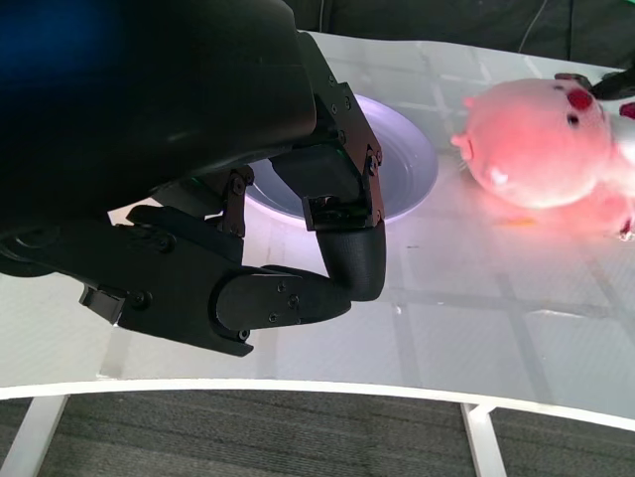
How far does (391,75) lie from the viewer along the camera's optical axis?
51.1cm

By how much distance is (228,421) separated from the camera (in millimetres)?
873

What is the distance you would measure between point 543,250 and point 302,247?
20.6 centimetres

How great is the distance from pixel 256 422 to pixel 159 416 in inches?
8.39

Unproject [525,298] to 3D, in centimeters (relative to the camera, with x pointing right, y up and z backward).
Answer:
(15.2, -4.5, -29.4)

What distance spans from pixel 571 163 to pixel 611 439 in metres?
1.024

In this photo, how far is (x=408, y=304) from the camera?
0.902 feet

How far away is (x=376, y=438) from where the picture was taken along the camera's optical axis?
896mm

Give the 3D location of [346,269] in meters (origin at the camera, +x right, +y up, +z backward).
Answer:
(0.008, -0.011, -0.133)

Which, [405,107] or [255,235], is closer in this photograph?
[255,235]

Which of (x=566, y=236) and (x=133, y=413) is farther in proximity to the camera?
(x=133, y=413)

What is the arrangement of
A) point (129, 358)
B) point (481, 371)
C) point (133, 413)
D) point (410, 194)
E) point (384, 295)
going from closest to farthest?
point (129, 358) < point (481, 371) < point (384, 295) < point (410, 194) < point (133, 413)

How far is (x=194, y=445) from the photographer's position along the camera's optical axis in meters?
0.833

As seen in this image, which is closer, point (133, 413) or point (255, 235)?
point (255, 235)

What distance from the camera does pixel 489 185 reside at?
0.329 metres

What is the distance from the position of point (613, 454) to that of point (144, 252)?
4.100 ft

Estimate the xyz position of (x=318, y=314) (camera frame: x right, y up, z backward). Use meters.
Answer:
(-0.001, -0.024, -0.124)

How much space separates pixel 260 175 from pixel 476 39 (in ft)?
2.662

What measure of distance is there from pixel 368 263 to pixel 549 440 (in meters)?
1.084

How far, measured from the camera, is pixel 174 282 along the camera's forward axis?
89mm

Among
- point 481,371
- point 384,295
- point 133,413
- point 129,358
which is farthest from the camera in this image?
point 133,413

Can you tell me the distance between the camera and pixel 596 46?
87.2 centimetres

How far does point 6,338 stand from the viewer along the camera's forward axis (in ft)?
0.716
